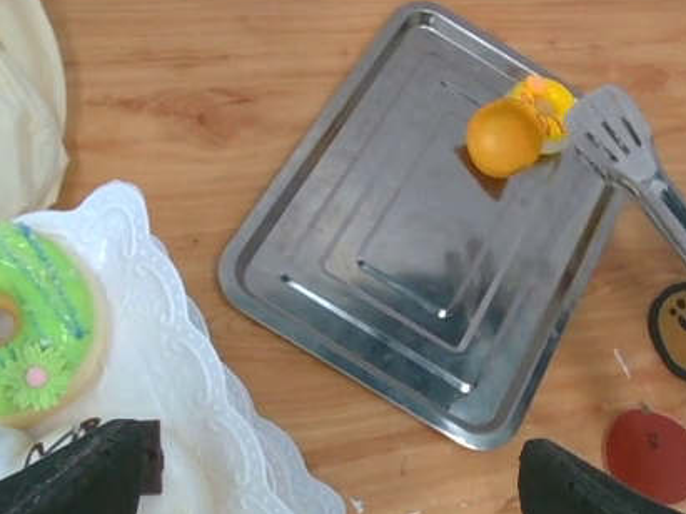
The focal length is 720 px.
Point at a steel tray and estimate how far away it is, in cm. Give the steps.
Location: (411, 264)
Edge pixels: (305, 137), (576, 301)
Size in pixels = sqrt((576 - 305)**2 + (301 - 137)**2) = 317 px
Actual size ~ 25.9 cm
Depth = focal length * actual size / size in pixels = 720 * 25.9 / 317 = 58.8 cm
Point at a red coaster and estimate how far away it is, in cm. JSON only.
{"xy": [651, 449], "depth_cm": 57.2}
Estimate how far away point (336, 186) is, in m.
0.58
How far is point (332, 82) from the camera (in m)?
0.61
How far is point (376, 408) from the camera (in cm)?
53.8
